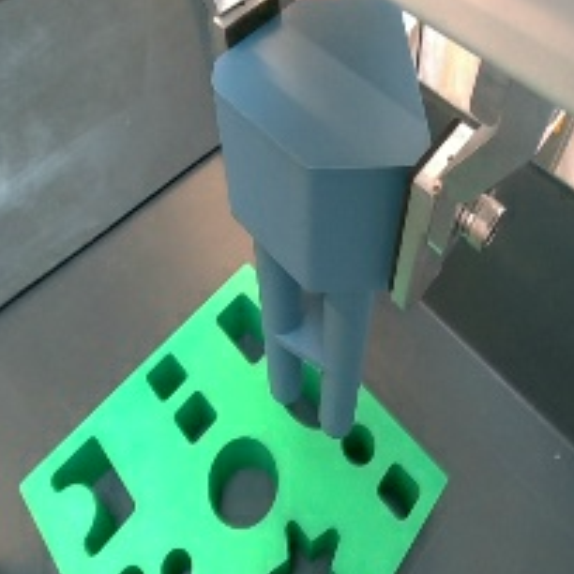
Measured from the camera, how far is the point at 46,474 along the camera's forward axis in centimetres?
33.2

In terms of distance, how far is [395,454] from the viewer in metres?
0.33

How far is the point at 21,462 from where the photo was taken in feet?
1.27

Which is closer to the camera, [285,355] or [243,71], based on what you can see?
[243,71]

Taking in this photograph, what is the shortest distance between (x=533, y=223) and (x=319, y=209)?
27.8 centimetres

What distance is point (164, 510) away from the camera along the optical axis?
0.32m

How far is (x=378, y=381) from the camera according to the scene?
419 mm

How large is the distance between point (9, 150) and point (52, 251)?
0.281 feet

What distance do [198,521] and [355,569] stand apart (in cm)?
11.3

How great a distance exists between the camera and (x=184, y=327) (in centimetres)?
39.0

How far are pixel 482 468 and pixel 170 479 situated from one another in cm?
26.4

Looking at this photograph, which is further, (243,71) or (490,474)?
(490,474)

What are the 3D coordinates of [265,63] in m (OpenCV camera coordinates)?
(-0.007, -0.054, 0.142)

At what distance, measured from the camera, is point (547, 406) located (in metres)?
0.39

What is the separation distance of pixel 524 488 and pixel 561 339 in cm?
10.2

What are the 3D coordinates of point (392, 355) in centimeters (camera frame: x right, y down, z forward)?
(10.5, 5.1, 43.2)

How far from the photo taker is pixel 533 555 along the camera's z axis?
1.129 feet

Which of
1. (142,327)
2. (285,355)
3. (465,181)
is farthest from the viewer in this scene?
(142,327)

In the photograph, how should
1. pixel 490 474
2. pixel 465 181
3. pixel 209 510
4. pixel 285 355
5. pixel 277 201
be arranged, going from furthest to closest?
pixel 490 474 > pixel 209 510 > pixel 285 355 > pixel 277 201 > pixel 465 181

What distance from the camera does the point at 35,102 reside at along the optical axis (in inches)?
18.25

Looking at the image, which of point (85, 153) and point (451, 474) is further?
point (85, 153)

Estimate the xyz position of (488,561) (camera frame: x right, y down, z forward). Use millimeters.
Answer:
(162, 166, 343)

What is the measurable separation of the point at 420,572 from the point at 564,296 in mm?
201
